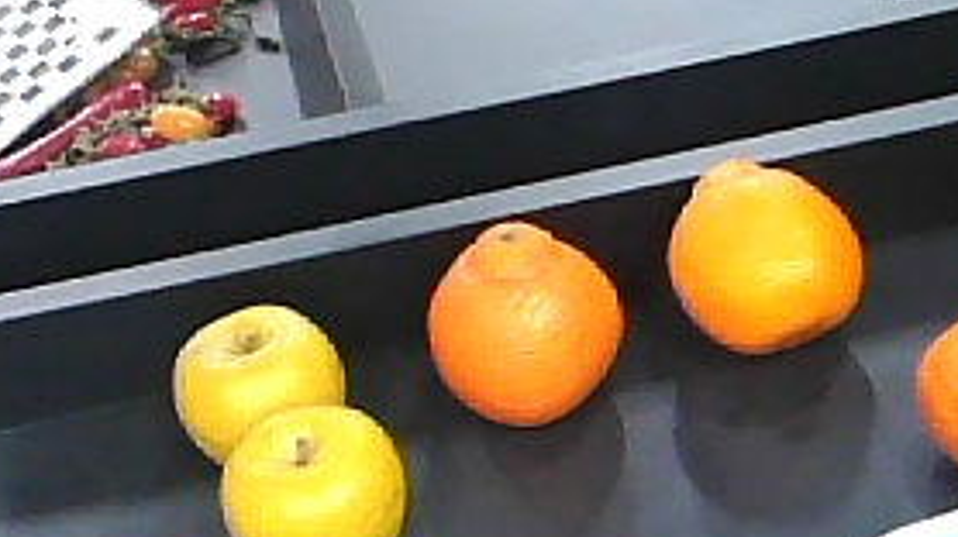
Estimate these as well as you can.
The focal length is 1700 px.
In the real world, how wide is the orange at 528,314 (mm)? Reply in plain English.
Edge to edge, the orange at 528,314 spans 89 mm.
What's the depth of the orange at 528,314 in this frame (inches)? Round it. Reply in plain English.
From the viewpoint of this photo, the orange at 528,314 is 31 in away.
